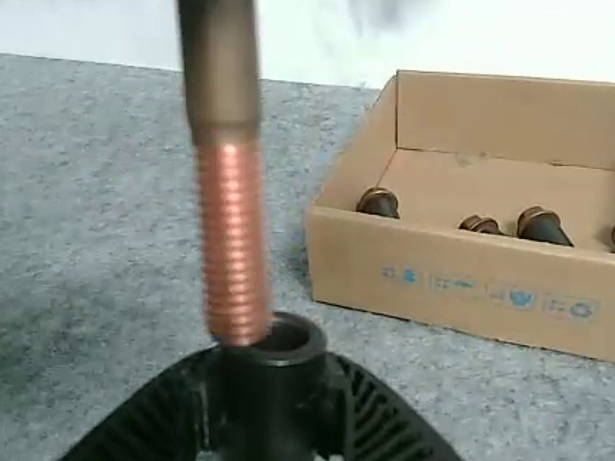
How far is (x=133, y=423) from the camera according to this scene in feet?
0.33

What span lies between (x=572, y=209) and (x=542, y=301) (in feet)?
0.36

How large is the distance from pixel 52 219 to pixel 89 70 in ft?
0.77

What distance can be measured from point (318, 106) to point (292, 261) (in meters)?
0.18

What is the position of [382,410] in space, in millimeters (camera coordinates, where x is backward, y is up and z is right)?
(-107, -30, 13)

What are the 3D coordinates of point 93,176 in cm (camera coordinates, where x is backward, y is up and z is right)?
(-41.0, 3.4, -13.6)

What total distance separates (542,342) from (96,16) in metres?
0.46

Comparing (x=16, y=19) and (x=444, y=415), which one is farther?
(x=16, y=19)

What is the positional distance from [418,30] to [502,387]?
286 mm

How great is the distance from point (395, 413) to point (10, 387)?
0.22 metres

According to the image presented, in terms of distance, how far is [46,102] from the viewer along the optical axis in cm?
51.3

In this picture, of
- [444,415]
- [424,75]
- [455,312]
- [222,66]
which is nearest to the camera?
[222,66]

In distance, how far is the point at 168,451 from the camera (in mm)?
96

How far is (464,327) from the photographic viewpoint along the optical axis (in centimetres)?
27.1

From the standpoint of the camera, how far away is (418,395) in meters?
0.25

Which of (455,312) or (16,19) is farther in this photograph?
(16,19)

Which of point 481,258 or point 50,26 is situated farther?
point 50,26

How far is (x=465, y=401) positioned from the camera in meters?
0.24

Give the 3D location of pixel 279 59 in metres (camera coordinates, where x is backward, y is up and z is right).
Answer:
(-0.510, 0.134, -0.022)

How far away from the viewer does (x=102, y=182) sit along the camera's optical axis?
404mm

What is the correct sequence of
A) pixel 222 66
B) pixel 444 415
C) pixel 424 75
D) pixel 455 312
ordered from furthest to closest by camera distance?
pixel 424 75
pixel 455 312
pixel 444 415
pixel 222 66

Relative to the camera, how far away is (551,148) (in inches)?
14.58

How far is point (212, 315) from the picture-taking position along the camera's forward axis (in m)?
0.11
